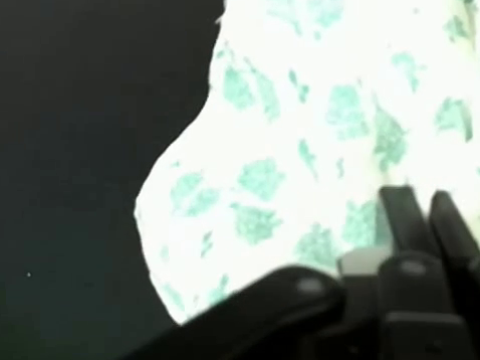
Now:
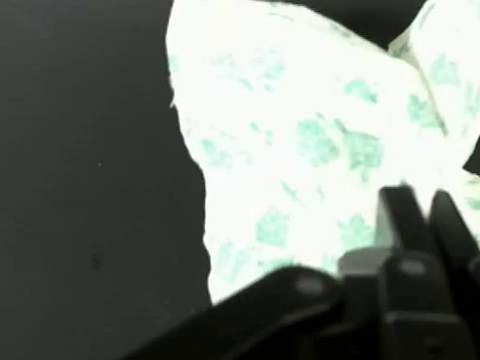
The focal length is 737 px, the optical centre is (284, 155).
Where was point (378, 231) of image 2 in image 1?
moved
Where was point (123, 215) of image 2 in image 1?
out of view
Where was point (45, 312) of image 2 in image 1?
out of view
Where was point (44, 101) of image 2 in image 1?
out of view
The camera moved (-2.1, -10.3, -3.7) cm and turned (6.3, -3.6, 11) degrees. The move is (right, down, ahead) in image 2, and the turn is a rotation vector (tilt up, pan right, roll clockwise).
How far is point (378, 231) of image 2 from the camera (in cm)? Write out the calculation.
Same point in image 1: it moved, so can't triangulate
Estimated depth ≈ 16.2 cm
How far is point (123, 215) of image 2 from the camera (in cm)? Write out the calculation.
Same point in image 1: out of view, so can't triangulate
Estimated depth ≈ 34.2 cm
